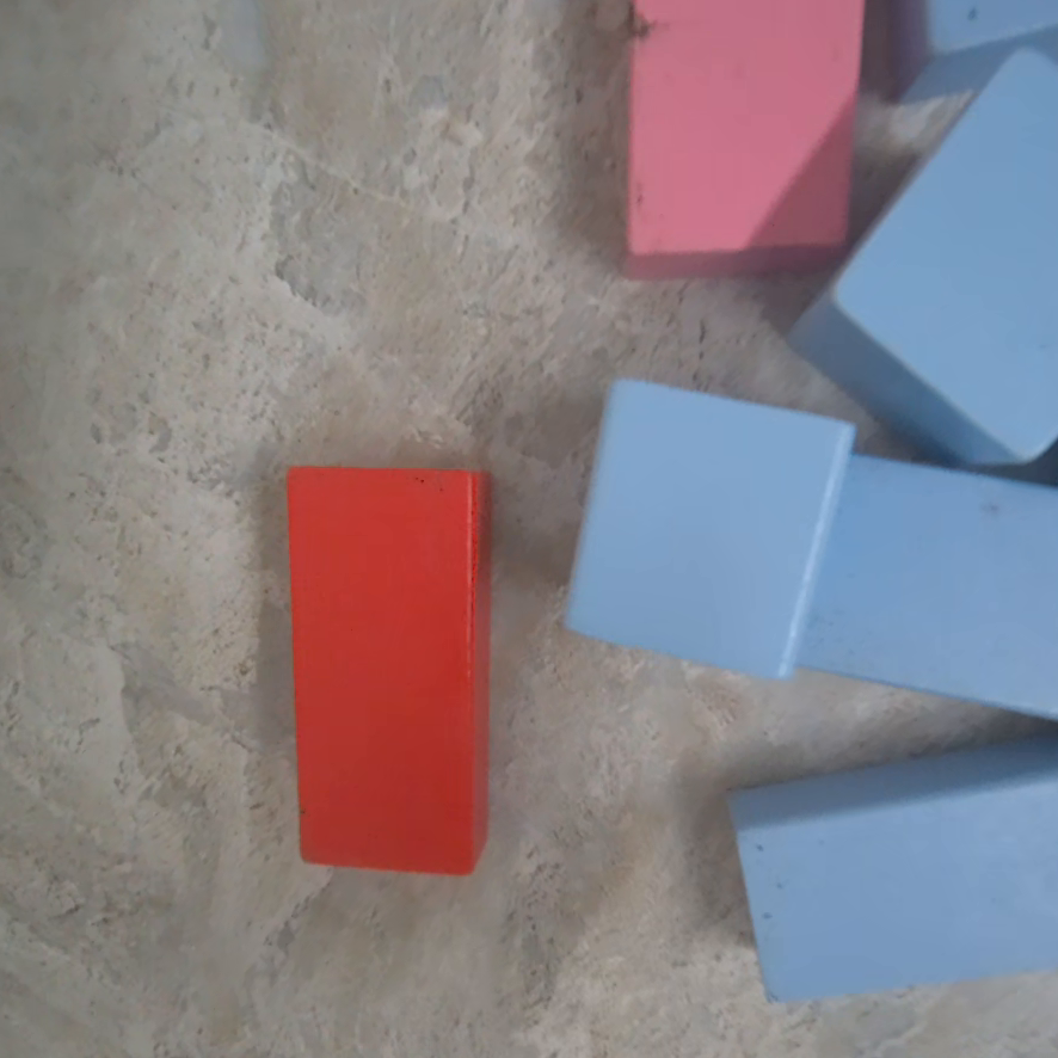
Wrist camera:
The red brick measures 3 centimeters across.
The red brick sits 12 centimeters from the camera.
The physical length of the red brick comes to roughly 6 centimeters.
